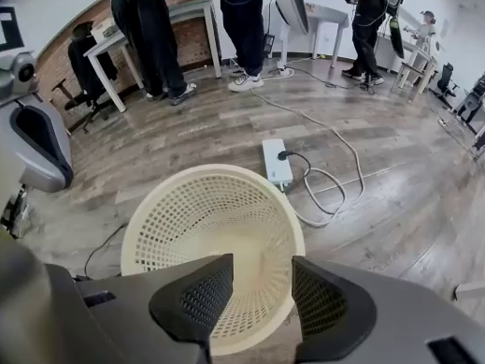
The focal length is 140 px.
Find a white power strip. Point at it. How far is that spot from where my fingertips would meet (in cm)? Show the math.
Where the fingertips would meet: pixel (252, 252), depth: about 10.7 cm
White power strip: pixel (275, 160), depth: about 54.3 cm
Ahead = object depth - fingertip depth = 54.3 - 10.7 = 43.6 cm
Right of the fingertips: about 6.2 cm
Down from the fingertips: about -15.4 cm
Straight-line distance = sqrt(ahead^2 + right^2 + down^2) = sqrt(43.6^2 + 6.2^2 + (-15.4)^2) = 46.7 cm
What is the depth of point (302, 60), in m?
1.601
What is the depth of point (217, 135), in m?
0.685
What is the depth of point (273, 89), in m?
0.975
